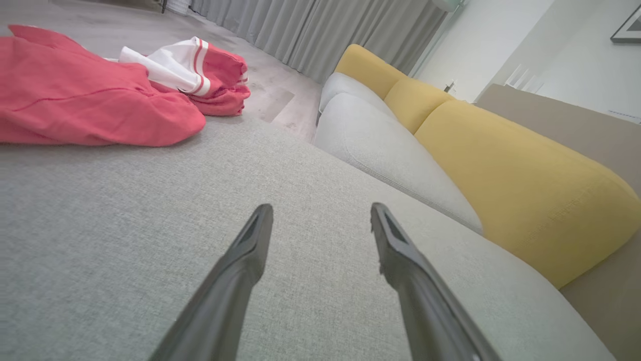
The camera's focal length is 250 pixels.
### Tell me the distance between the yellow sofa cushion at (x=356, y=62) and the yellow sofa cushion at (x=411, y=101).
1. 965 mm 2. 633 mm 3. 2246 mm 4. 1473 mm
1.

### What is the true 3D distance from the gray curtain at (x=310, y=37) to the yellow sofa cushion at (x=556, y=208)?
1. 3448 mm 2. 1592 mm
1.

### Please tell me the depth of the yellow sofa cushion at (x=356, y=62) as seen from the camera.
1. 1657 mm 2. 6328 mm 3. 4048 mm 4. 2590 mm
4.

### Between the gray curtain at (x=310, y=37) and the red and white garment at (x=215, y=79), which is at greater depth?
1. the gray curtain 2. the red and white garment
1.

